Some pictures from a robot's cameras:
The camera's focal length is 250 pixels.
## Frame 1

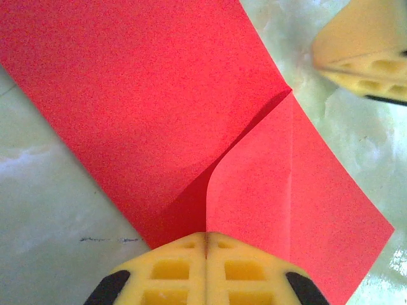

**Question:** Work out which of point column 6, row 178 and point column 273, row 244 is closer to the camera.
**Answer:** Point column 6, row 178.

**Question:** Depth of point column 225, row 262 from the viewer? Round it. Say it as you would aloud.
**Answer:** Seven centimetres.

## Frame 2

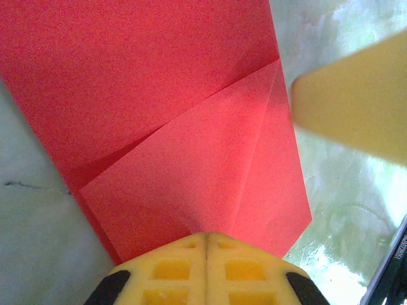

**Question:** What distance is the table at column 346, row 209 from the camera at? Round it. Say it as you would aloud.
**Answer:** Nineteen centimetres.

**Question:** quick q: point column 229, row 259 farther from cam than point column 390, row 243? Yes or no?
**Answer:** No.

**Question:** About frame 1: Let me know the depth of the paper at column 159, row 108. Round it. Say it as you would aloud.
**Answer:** Nine centimetres.

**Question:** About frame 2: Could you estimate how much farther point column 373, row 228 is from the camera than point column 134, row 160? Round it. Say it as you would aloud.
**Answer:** Sixteen centimetres.

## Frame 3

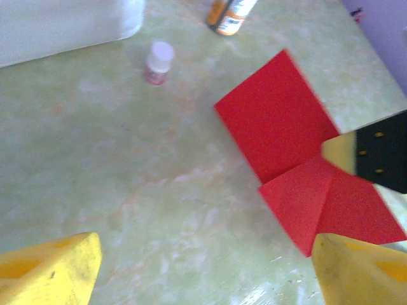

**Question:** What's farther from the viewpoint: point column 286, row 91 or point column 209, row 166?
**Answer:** Point column 209, row 166.

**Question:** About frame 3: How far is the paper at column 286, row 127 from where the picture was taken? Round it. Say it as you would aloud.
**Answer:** Twenty-five centimetres.

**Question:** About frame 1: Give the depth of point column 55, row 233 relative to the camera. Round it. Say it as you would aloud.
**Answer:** Seven centimetres.

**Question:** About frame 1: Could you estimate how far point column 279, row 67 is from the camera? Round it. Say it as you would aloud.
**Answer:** Thirteen centimetres.

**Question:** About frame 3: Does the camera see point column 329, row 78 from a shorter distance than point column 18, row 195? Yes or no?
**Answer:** No.

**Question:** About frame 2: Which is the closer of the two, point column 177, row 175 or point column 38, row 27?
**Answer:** Point column 38, row 27.

